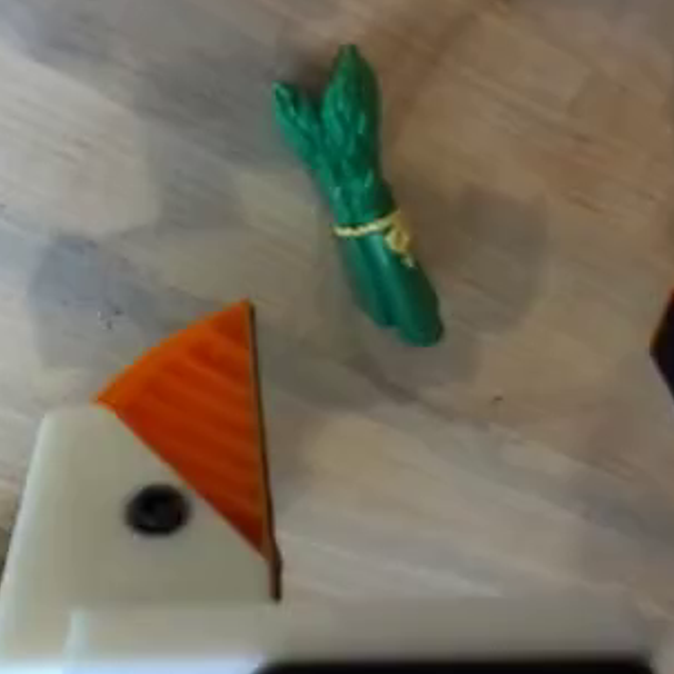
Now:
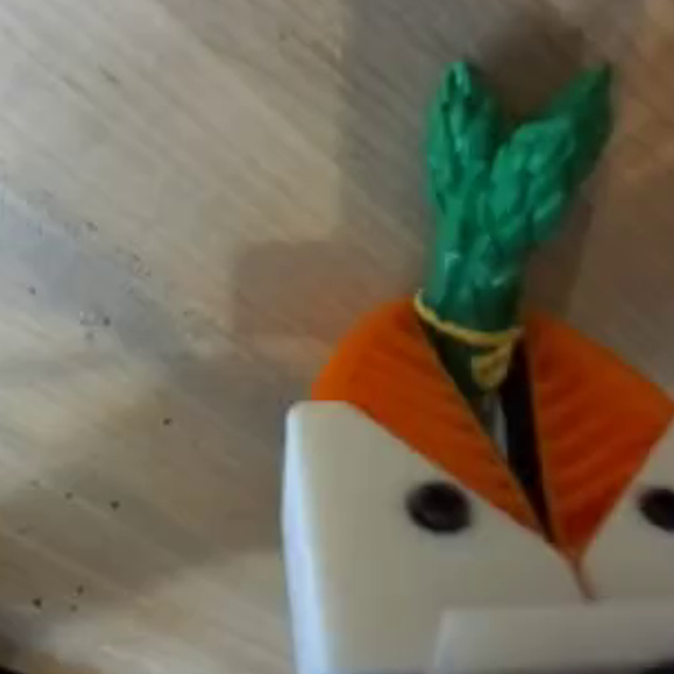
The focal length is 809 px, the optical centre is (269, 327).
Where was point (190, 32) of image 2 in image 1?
[122, 105]
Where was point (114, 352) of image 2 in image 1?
[128, 330]
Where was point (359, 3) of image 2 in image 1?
[213, 63]
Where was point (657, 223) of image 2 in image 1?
[437, 144]
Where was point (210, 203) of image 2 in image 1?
[162, 208]
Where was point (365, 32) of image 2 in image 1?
[222, 78]
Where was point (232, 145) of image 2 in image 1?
[165, 167]
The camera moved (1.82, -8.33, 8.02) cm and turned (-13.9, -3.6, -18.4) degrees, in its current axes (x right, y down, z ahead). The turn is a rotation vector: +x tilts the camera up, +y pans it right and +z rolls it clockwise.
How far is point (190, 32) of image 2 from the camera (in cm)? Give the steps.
Match in image 1: (122, 105)
Lens distortion: small
With the camera's turn undone = (122, 105) rotated by (13.9, 3.6, 18.4) degrees = (279, -152)
Disparity in y = -152 − 32 = -184 px
Pixels from centre = -152 − 327 = -479 px
Depth = (focal length × move down − pixels from centre × move ahead) ÷ disparity = (809 × (-8.33) − (-479) × 8.02) ÷ (-184) = (-6738.97 − (-3841.58)) ÷ (-184) = -2897.39 ÷ (-184) = 15.7 cm
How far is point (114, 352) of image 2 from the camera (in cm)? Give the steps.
Match in image 1: (128, 330)
Lens distortion: small
With the camera's turn undone = (128, 330) rotated by (13.9, 3.6, 18.4) degrees = (214, 96)
Disparity in y = 96 − 352 = -256 px
Pixels from centre = 96 − 327 = -231 px
Depth = (focal length × move down − pixels from centre × move ahead) ÷ disparity = (809 × (-8.33) − (-231) × 8.02) ÷ (-256) = (-6738.97 − (-1852.62)) ÷ (-256) = -4886.35 ÷ (-256) = 19.1 cm
